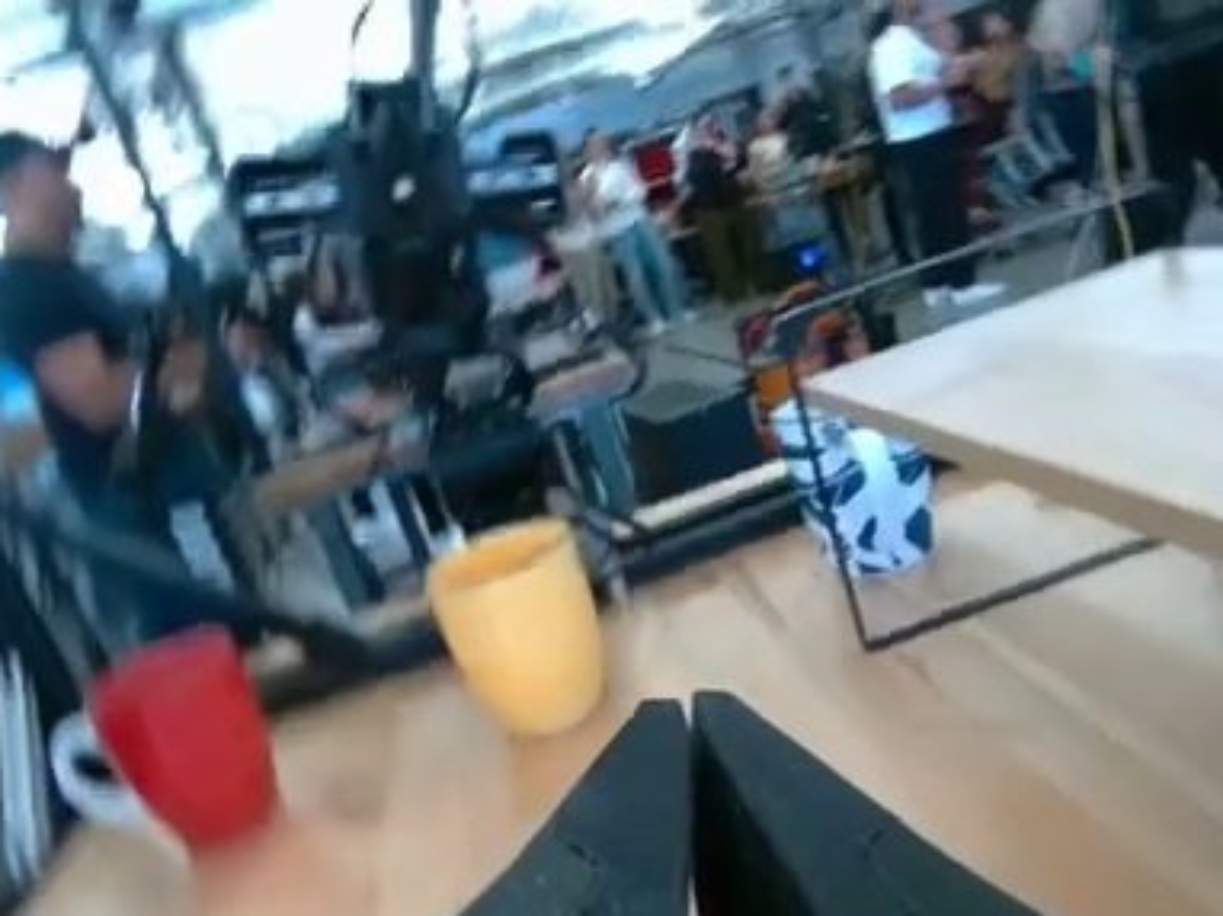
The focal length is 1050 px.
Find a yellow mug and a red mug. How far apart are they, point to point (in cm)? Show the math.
Yellow mug: pixel (507, 590), depth ≈ 55.1 cm
Red mug: pixel (174, 725), depth ≈ 56.5 cm
Gap in the image plane ≈ 19.6 cm
Depth gap = 56.5 − 55.1 = 1.4 cm
Straight-line distance = √(gap in the image plane² + depth gap²) = √(19.6² + 1.4²) = 19.6 cm
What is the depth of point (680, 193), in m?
4.09
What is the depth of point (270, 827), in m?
0.59
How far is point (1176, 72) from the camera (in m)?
3.29
